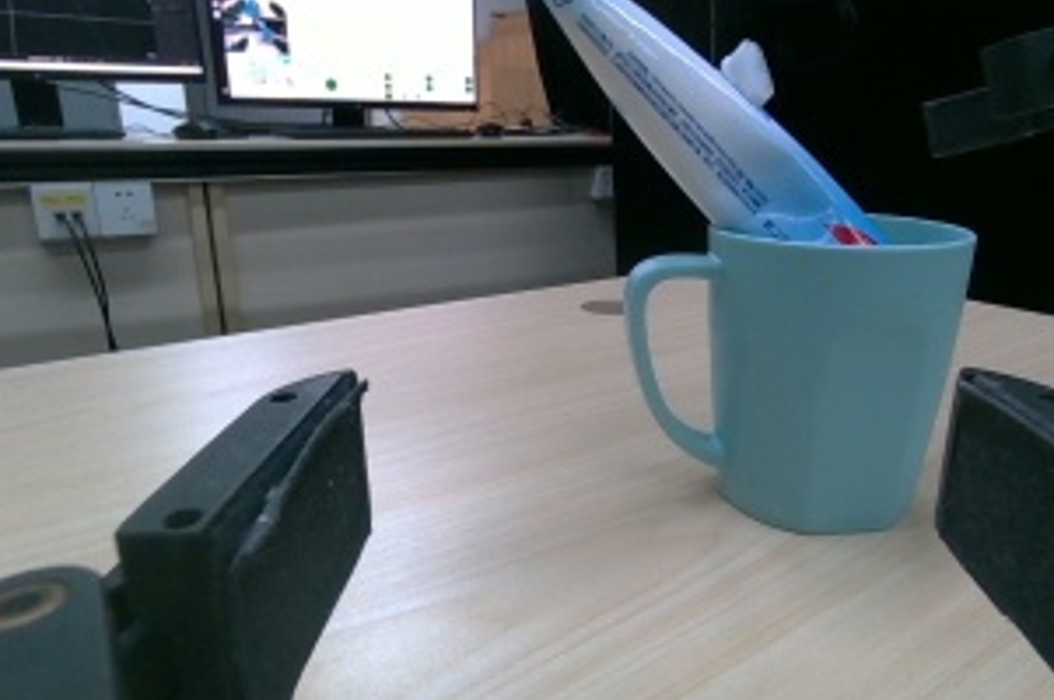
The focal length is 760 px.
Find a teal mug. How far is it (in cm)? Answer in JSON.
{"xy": [831, 316], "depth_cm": 23.6}
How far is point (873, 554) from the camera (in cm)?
25.0
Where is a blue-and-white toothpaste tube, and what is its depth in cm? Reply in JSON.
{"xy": [751, 176], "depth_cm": 26.1}
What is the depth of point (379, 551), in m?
0.250
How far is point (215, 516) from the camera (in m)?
0.060
